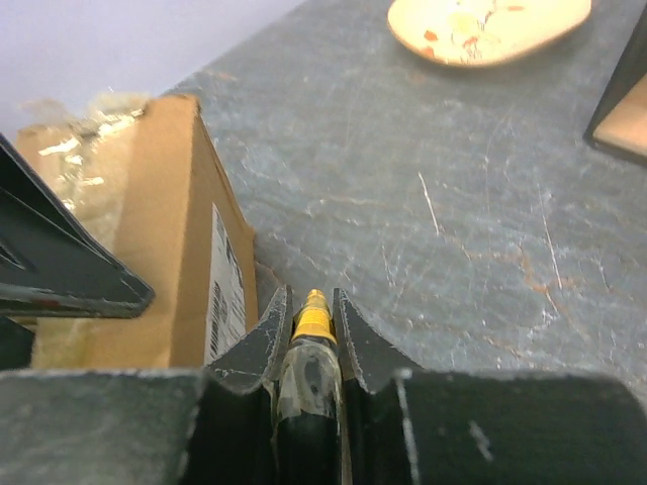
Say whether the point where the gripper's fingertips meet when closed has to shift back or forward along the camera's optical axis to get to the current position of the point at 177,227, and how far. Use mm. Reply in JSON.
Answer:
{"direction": "forward", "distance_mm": 20}

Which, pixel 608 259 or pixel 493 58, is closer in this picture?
pixel 608 259

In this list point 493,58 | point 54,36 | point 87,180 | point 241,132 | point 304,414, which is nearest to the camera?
point 304,414

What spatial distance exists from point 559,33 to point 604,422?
1.448 ft

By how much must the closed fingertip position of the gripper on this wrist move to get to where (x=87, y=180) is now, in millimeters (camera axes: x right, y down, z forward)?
(-119, -53, 53)

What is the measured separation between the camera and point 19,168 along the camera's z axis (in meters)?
0.124

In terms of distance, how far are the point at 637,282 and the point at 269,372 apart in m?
0.277

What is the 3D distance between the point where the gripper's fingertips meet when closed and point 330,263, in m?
0.159

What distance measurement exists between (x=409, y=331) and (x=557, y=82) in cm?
29.0

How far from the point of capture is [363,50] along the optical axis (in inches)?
18.46

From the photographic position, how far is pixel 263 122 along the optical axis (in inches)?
16.82

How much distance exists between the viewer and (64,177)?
0.677 feet

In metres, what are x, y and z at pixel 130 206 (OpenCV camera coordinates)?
(-0.088, -0.017, 0.182)

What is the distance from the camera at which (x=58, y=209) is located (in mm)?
128

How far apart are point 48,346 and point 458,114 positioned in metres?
0.362

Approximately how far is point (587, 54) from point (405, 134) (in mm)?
203

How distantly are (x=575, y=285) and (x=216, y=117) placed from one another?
0.386m

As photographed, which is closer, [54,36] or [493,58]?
[493,58]

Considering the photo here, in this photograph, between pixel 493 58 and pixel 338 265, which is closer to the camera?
pixel 338 265

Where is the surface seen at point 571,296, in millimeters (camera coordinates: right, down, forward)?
(163, 35, 256)

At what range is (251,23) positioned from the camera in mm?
569

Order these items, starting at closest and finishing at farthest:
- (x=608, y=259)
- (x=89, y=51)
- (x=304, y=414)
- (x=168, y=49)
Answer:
(x=304, y=414), (x=608, y=259), (x=89, y=51), (x=168, y=49)

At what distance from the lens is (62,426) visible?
0.032 m

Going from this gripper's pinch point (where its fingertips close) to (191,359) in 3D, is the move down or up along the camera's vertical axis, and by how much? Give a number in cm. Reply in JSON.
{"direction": "down", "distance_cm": 2.3}

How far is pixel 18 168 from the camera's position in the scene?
0.405 ft

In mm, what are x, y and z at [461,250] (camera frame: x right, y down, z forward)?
(103, 5, 291)

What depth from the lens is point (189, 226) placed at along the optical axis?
0.174 metres
